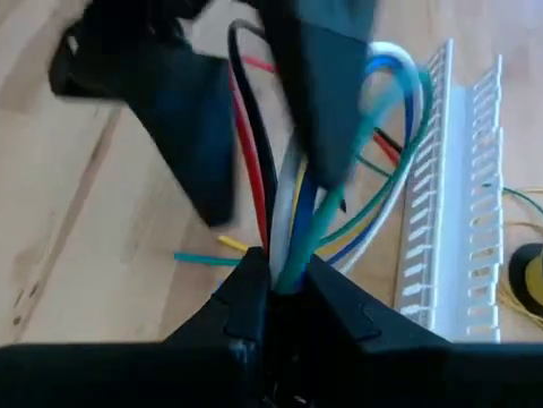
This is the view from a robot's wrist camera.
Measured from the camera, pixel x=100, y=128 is 289 millimetres away.
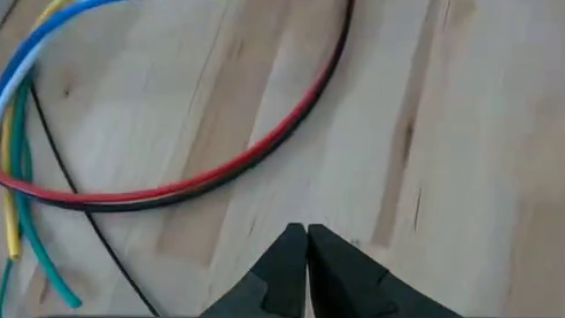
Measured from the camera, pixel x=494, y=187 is 209 millimetres away.
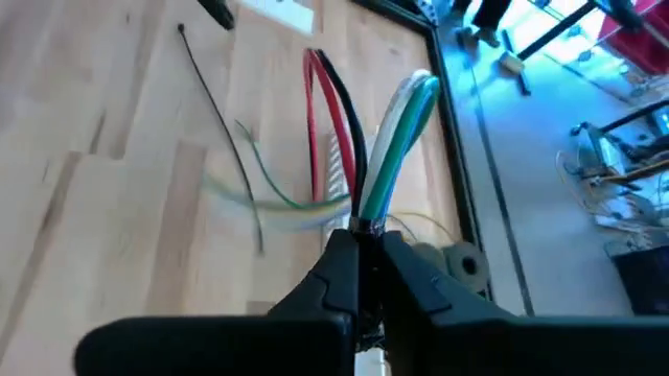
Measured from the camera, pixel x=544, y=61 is 3636 millimetres away.
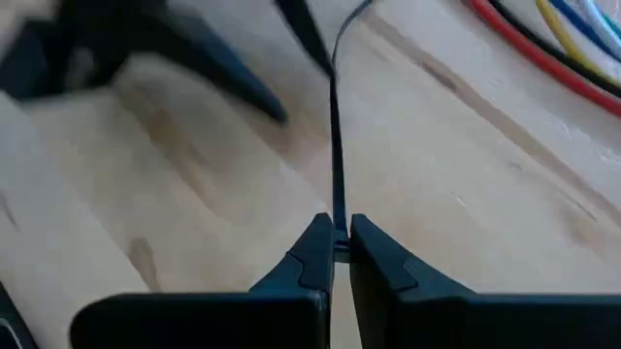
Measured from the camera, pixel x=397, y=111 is 166 millimetres away.
